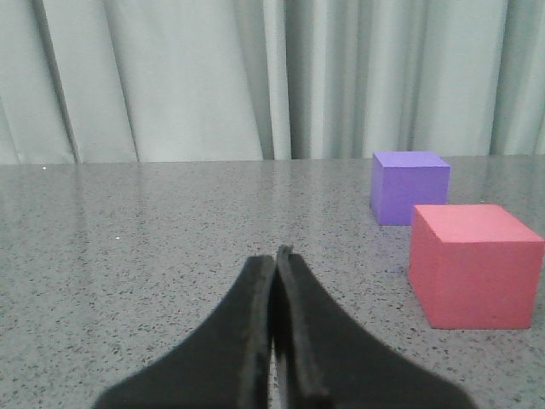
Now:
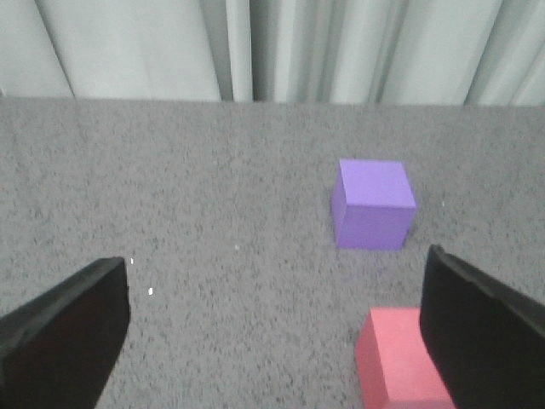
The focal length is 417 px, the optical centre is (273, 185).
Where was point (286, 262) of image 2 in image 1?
[330, 232]
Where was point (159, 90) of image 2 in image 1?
[211, 152]
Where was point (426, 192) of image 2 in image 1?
[463, 196]
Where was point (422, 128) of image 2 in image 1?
[452, 166]
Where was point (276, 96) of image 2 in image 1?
[312, 154]
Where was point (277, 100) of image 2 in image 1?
[313, 158]
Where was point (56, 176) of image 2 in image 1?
[120, 195]
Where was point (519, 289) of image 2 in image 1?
out of view
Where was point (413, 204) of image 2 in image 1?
[446, 165]
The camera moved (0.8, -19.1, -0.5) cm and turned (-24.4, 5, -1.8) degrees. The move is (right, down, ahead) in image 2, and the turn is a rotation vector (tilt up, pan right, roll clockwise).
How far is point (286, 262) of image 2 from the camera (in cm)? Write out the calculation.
Same point in image 1: (330, 232)
Lens distortion: small
Without the rotation = (330, 232) rotated by (24.4, -5, 1.8) degrees = (296, 51)
Shift in y = 51 - 262 = -211 px
Pixels from centre = 51 - 185 = -134 px
Depth = (focal length * move down - pixels from centre * move ahead) / shift = (417 * (-19.1) - (-134) * (-0.5)) / (-211) = (-7964.7 - 67) / (-211) = -8031.7 / (-211) = 38.1 cm
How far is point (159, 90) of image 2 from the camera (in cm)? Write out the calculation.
Same point in image 1: (211, 152)
Lens distortion: small
Without the rotation = (211, 152) rotated by (24.4, -5, 1.8) degrees = (165, -51)
Shift in y = -51 - 90 = -141 px
Pixels from centre = -51 - 185 = -236 px
Depth = (focal length * move down - pixels from centre * move ahead) / shift = (417 * (-19.1) - (-236) * (-0.5)) / (-141) = (-7964.7 - 118) / (-141) = -8082.7 / (-141) = 57.3 cm
